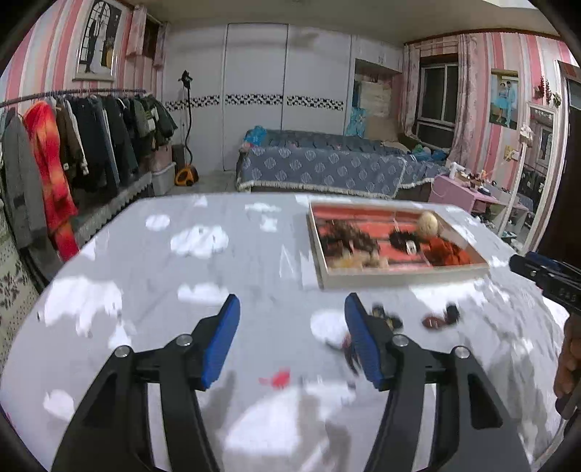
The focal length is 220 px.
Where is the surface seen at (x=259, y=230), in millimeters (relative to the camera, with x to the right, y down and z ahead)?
(-60, -15, 422)

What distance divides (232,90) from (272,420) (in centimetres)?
362.7

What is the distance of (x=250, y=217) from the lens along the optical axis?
0.463 metres

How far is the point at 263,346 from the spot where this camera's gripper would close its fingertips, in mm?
118

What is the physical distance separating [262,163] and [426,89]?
3213mm

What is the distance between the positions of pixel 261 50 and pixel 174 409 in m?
3.750

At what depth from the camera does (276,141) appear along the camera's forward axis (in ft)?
8.668

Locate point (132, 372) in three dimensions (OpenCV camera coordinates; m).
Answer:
(-0.054, 0.046, 0.051)

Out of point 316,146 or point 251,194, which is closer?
point 251,194

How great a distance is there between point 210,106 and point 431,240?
350.8 cm

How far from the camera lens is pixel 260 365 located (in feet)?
0.638

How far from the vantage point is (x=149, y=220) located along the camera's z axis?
42.0 cm

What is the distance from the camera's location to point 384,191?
5.575 feet

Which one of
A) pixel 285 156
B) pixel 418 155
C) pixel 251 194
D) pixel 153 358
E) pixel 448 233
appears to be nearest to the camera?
pixel 153 358

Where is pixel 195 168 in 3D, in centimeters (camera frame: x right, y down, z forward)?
(-141.2, -103.2, 297.4)

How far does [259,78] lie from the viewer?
8.858 feet

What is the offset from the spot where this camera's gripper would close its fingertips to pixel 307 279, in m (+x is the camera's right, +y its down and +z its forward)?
(0.024, 0.024, 0.181)

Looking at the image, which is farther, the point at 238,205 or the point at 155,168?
the point at 155,168

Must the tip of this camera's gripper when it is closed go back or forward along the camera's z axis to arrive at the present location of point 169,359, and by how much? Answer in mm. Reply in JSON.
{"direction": "back", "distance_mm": 71}

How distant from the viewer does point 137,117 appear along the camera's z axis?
144.7 centimetres

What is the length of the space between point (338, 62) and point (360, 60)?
1.324 feet

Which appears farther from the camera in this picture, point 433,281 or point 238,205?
point 238,205

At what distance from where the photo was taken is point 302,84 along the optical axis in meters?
2.826

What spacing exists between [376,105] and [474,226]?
357.8 cm

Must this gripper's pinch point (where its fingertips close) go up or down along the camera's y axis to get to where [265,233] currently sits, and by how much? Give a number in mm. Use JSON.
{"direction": "up", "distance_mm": 44}

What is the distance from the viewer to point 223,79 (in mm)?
2624

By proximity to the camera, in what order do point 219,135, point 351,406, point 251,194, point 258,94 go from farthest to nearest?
point 219,135, point 258,94, point 251,194, point 351,406
